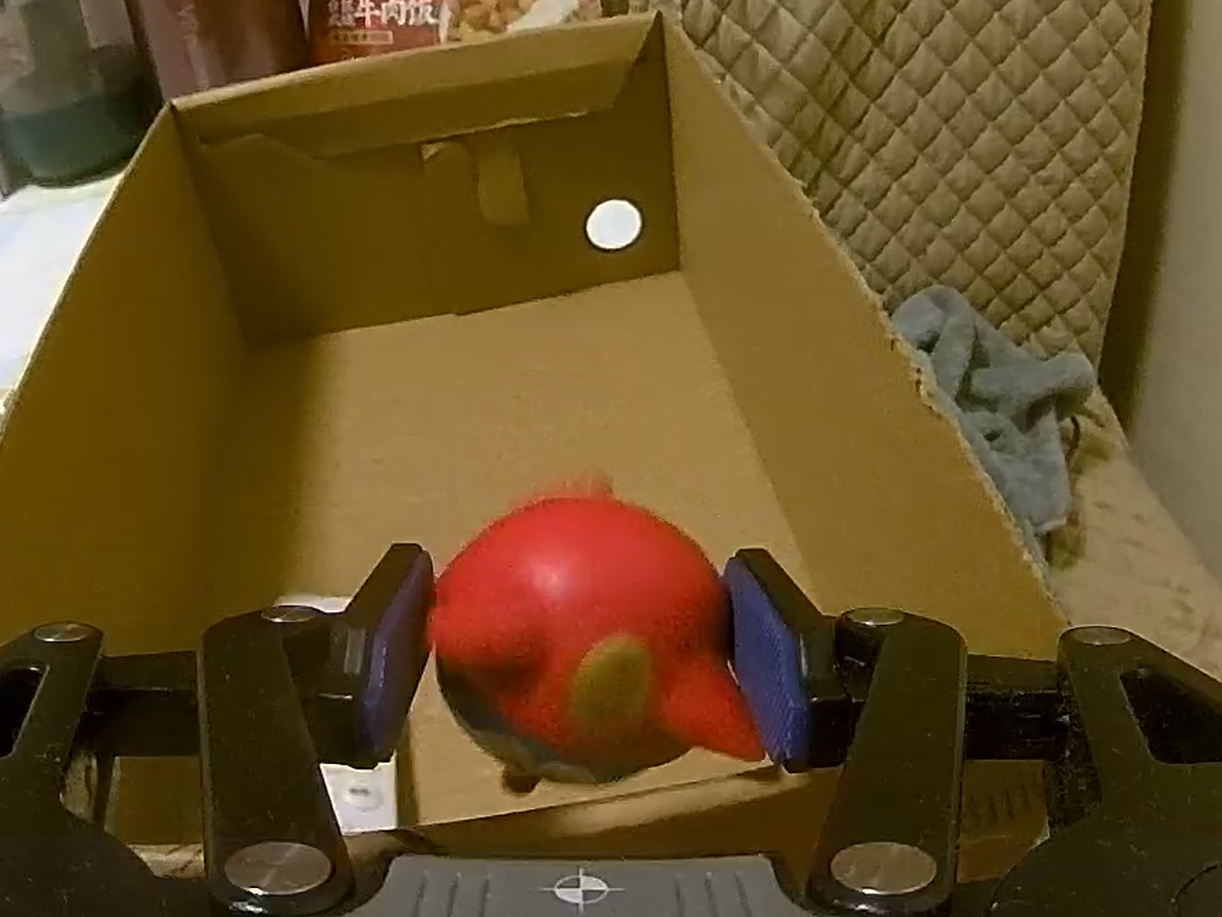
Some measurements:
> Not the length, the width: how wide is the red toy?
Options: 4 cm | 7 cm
4 cm
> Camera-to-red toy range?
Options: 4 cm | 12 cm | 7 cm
12 cm
